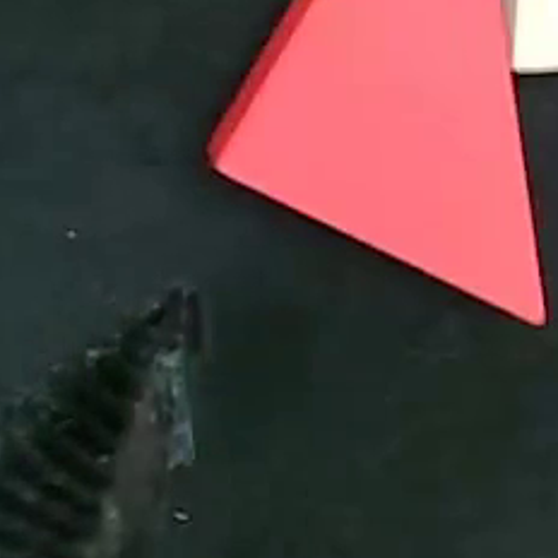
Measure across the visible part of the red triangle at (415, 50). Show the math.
Actual span ≈ 4.2 cm
Endpoints: (245, 74), (509, 37)
Apparent span = √((509 - 245)² + (74 - 37)²) = 267 px
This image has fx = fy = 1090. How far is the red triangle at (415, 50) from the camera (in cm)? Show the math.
Distance from the camera = focal length · actual span / apparent span = 1090 · 4.2 / 267 = 17.1 cm
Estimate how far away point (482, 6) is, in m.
0.166
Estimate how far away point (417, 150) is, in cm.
17.3
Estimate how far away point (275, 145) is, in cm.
16.6
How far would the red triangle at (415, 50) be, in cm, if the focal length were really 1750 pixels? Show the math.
Distance from the camera = focal length · actual span / apparent span = 1750 · 4.2 / 267 = 27.5 cm
